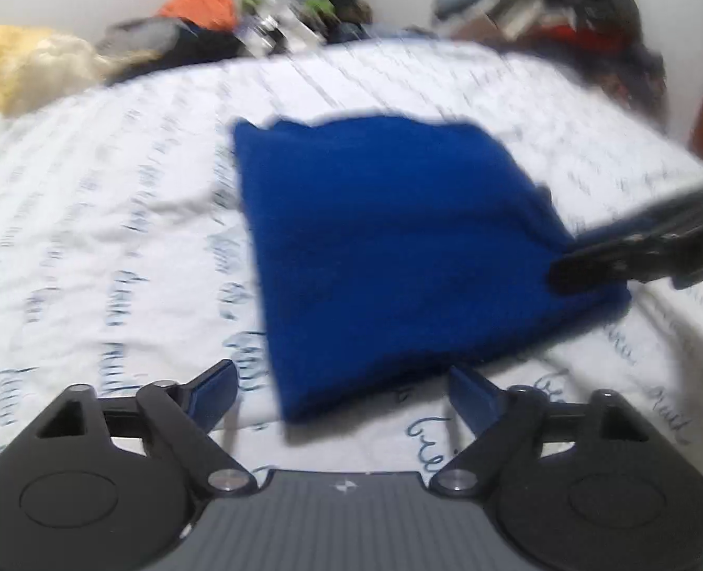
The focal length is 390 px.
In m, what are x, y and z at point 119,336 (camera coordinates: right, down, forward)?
(-0.117, 0.027, 0.172)

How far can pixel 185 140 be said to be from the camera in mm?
351

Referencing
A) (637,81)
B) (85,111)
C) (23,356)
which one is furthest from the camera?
(637,81)

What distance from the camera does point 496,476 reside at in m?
0.063

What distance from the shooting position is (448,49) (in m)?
0.785

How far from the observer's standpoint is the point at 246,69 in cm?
58.2

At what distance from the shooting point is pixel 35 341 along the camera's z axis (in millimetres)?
160

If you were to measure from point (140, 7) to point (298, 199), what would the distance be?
225.8cm

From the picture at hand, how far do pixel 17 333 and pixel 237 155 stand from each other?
0.200 meters

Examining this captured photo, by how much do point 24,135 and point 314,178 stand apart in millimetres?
483

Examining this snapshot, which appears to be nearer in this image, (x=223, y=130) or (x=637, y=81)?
(x=223, y=130)

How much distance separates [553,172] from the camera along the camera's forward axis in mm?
341

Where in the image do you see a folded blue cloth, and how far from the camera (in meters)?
(391, 249), 0.199 meters

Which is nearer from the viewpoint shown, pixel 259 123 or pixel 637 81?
pixel 259 123

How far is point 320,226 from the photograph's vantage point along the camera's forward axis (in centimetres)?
20.2

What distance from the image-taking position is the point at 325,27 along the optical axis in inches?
36.76

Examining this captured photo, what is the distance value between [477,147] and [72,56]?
778 mm

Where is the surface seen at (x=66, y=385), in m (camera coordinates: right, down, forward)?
(-0.136, 0.049, 0.146)
